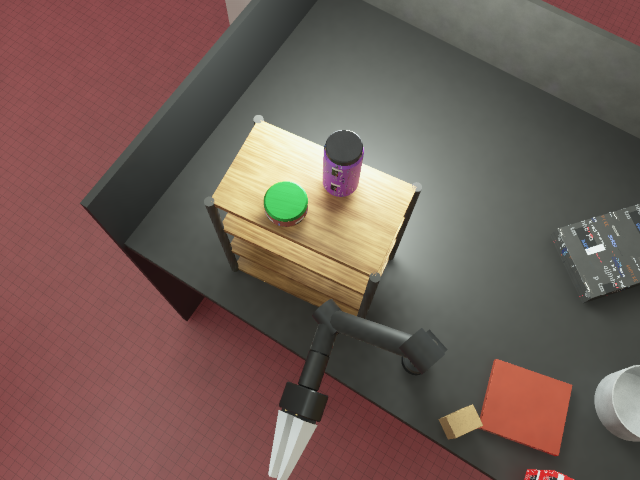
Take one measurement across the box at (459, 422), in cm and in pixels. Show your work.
Real size ≈ 8.3 cm
Edge pixels: (444, 429), (477, 414)
Size in the image = √((477 − 444)² + (429 − 414)²) = 36 px
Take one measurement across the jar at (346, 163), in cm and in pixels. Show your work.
Real size ≈ 6.9 cm
Edge pixels: (323, 162), (361, 164)
Size in the image = √((361 − 323)² + (164 − 162)²) = 38 px
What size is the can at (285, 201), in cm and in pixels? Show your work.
Real size ≈ 8.8 cm
Edge pixels: (285, 181), (285, 226)
Size in the image = 226 − 181 = 45 px
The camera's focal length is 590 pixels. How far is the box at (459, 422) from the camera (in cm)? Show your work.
Depth = focal length × real size / size in the image = 590 × 8.3 / 36 = 136.0 cm
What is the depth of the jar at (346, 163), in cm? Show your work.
Depth = focal length × real size / size in the image = 590 × 6.9 / 38 = 107.1 cm
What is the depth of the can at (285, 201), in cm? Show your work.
Depth = focal length × real size / size in the image = 590 × 8.8 / 45 = 115.4 cm
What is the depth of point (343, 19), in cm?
184.1
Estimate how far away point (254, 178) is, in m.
1.17
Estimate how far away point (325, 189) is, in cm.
116.6
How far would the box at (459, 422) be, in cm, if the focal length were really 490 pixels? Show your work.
Depth = focal length × real size / size in the image = 490 × 8.3 / 36 = 113.0 cm
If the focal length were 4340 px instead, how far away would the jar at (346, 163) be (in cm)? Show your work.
Depth = focal length × real size / size in the image = 4340 × 6.9 / 38 = 788.1 cm
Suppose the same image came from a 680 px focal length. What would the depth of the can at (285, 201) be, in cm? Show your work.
Depth = focal length × real size / size in the image = 680 × 8.8 / 45 = 133.0 cm
